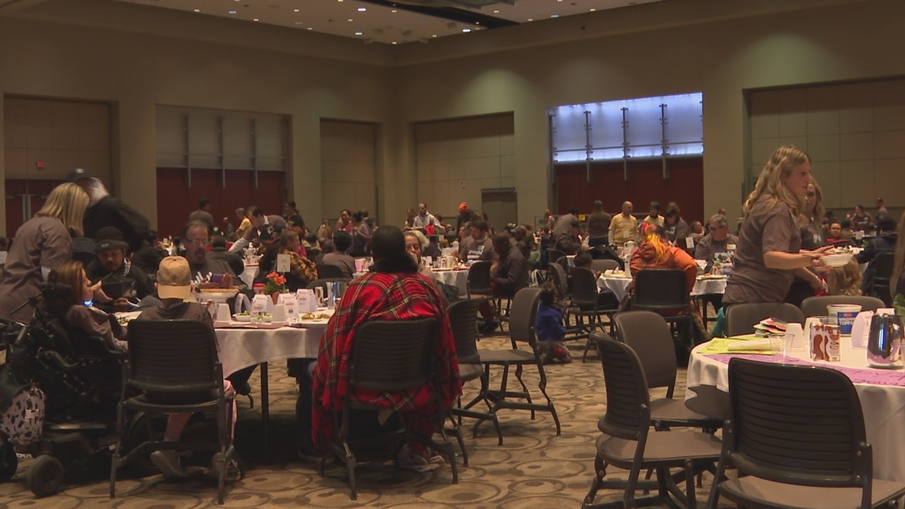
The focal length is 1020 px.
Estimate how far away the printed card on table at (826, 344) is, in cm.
380.5
